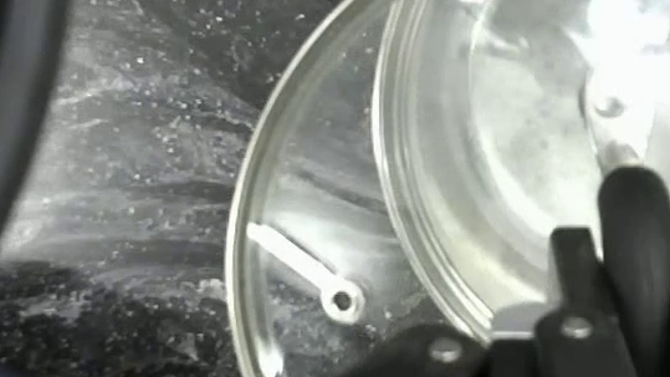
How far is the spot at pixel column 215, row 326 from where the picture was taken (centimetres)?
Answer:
approximately 38.5cm
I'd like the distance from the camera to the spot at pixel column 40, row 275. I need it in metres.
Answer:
approximately 0.397m
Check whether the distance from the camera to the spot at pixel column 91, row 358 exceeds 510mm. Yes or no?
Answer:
no
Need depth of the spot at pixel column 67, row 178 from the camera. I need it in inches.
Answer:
approximately 15.1in
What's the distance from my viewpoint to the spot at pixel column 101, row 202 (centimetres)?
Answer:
approximately 38.3cm
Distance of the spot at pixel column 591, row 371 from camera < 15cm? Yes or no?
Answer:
yes
